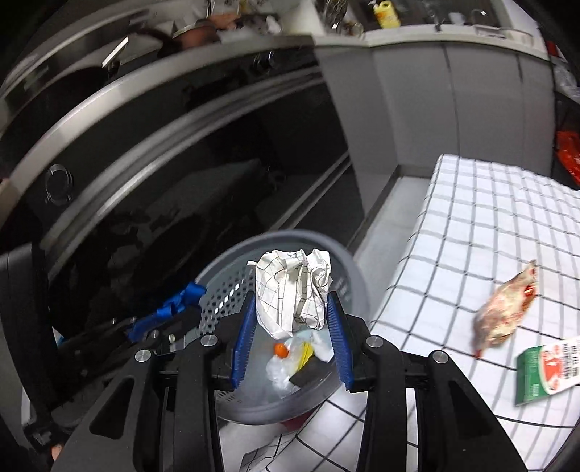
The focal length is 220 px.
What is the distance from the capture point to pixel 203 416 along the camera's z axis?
0.136 ft

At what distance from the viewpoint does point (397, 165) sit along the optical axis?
41.14 inches

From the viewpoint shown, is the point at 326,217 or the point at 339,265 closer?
the point at 339,265

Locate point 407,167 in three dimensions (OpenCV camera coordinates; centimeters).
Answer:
(62.3, -42.4, 102.1)

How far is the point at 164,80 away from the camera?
23.0 cm

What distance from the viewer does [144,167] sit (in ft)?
0.88

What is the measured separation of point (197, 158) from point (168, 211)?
99 mm

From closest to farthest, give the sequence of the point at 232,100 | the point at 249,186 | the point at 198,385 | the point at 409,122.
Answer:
the point at 198,385 → the point at 232,100 → the point at 249,186 → the point at 409,122

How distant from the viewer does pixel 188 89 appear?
0.27 metres

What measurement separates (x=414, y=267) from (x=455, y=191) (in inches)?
7.12

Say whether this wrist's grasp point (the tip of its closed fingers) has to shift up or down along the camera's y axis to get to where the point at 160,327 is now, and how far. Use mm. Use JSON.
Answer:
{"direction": "down", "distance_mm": 20}

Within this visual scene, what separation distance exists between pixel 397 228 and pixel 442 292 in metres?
0.73

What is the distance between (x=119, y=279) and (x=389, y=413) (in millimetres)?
379

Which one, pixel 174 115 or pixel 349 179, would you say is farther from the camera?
pixel 349 179

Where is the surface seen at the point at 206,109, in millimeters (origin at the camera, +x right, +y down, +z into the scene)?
(-145, -235, 307)

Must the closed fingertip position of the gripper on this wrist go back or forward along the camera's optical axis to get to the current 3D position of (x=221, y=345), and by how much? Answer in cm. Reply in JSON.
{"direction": "back", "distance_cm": 5.5}

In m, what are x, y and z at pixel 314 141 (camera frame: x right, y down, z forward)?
(0.058, -0.271, 0.527)

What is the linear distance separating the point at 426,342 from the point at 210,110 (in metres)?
0.44

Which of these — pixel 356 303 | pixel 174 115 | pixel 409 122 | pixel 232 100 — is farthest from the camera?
pixel 409 122

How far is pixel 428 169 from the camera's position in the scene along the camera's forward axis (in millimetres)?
943

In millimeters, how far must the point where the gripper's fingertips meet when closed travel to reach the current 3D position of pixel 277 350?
360

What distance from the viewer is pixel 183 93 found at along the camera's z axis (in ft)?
0.88

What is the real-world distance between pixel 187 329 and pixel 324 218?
0.53 m

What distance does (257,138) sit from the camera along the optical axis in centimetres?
40.4

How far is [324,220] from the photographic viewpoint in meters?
0.63

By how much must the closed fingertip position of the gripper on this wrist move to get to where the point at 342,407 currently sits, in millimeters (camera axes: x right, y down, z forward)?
(43, 103, 24)

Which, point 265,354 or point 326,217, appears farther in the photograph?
point 326,217
